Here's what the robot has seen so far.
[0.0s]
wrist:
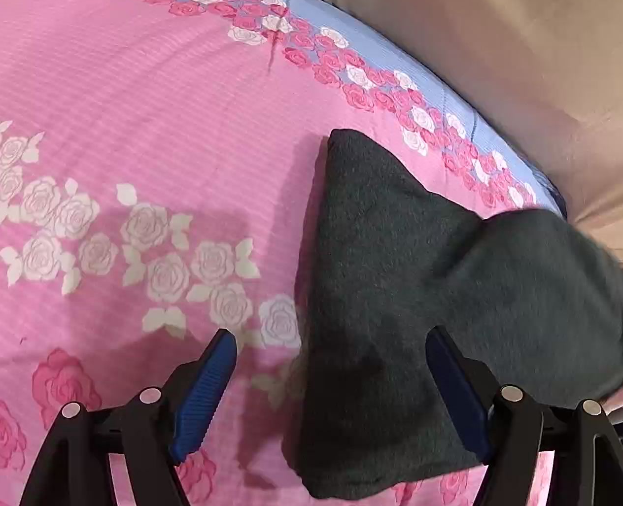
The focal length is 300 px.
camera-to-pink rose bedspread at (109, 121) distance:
0.139 m
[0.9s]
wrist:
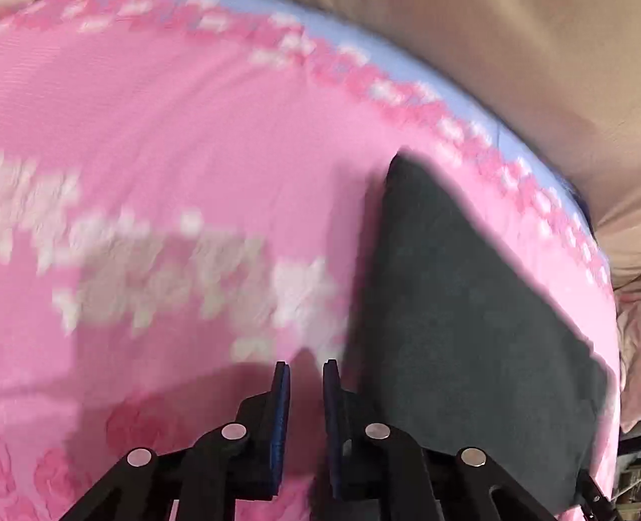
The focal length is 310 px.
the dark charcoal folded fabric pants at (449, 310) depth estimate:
0.170 m
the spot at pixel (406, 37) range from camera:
0.333 m
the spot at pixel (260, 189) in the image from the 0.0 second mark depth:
0.174 m
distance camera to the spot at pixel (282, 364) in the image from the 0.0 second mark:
0.145 m
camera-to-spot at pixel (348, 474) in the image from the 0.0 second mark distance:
0.116 m
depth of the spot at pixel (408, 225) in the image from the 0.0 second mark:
0.187 m
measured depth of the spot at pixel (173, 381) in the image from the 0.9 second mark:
0.113 m
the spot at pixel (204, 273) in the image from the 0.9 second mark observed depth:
0.139 m
